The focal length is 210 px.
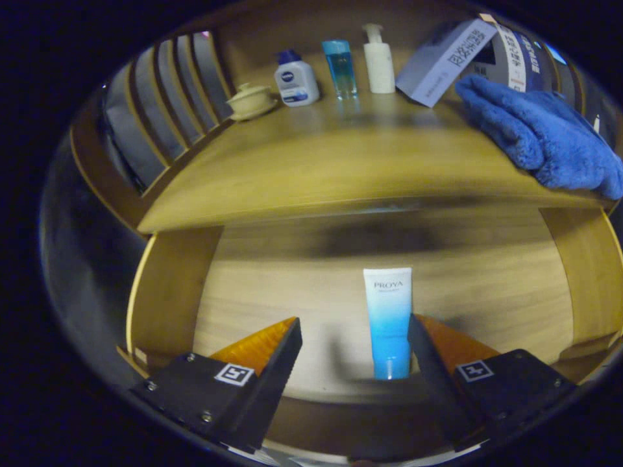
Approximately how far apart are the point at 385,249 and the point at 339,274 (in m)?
0.06

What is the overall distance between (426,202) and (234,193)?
144mm

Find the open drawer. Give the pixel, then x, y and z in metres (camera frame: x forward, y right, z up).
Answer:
(507, 292), at (0.144, 0.202, -0.071)

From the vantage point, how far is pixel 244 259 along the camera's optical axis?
26.4 centimetres

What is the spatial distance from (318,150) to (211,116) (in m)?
0.28

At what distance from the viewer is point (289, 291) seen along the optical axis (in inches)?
8.74

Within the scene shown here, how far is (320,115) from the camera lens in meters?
0.25

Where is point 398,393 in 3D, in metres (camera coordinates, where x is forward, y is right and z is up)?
(0.126, 0.067, -0.167)

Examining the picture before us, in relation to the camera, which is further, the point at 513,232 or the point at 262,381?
the point at 513,232

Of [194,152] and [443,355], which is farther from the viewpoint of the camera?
[194,152]

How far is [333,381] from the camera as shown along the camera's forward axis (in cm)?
15.1

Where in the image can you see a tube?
[388, 321]

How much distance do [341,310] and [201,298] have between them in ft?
0.62

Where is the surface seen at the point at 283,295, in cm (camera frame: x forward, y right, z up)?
(22.1, -3.2, -7.6)

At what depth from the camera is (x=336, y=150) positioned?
0.561 ft

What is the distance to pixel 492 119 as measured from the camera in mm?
103

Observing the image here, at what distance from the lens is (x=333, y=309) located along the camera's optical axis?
0.647ft

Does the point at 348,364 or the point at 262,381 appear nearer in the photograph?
the point at 262,381

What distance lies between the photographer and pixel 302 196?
141mm
